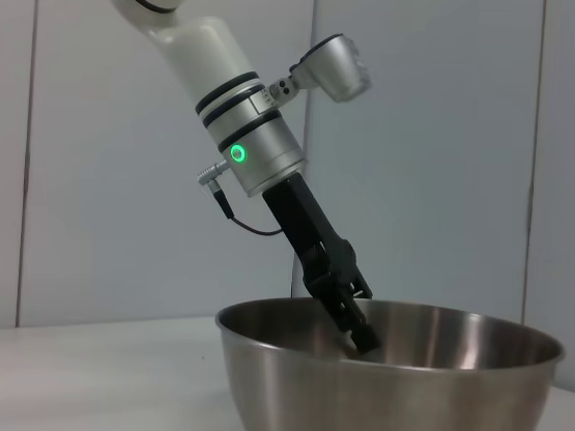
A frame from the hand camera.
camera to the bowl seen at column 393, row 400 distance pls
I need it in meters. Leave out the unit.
0.304

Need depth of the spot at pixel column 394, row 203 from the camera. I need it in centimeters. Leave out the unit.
85.0

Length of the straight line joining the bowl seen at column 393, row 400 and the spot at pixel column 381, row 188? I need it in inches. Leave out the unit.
23.0

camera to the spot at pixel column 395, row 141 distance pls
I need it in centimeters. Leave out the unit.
84.9

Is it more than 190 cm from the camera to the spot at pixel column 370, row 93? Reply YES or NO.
NO

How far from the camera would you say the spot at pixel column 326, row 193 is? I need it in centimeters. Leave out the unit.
95.7

